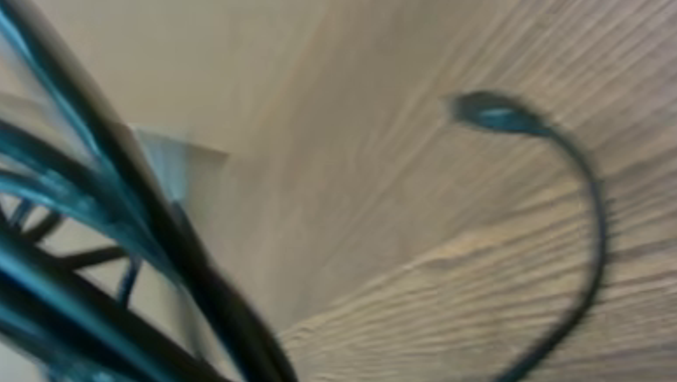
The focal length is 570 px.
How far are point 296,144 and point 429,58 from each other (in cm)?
27.2

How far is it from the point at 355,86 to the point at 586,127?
28.0 cm

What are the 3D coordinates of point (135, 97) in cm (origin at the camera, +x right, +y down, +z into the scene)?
(-31.2, -14.3, 86.7)

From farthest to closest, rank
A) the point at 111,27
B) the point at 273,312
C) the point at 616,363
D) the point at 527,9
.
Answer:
the point at 111,27
the point at 273,312
the point at 527,9
the point at 616,363

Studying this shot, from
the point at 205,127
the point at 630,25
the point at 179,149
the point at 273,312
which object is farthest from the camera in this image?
the point at 179,149

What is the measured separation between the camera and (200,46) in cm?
75.4

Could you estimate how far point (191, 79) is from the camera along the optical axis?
0.817 meters

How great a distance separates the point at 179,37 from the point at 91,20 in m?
0.111

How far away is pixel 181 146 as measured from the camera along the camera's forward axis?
99.4cm

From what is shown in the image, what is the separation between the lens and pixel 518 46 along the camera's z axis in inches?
11.58

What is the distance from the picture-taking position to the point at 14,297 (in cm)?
7.9

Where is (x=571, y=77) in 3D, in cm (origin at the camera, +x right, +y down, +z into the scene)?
(10.2, -4.9, 25.4)

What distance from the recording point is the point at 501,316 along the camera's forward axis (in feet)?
0.852

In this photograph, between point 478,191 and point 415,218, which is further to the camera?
point 415,218

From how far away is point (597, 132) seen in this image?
0.763 ft

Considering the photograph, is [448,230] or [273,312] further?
[273,312]

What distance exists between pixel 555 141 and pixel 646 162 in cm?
5.0

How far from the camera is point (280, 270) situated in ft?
1.927

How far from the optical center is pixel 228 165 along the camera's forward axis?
100.7 centimetres

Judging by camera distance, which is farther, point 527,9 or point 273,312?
point 273,312

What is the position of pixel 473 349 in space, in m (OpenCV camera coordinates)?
(0.065, 0.076, 0.273)

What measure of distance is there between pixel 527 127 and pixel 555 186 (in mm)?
38

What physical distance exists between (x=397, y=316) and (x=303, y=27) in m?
0.463
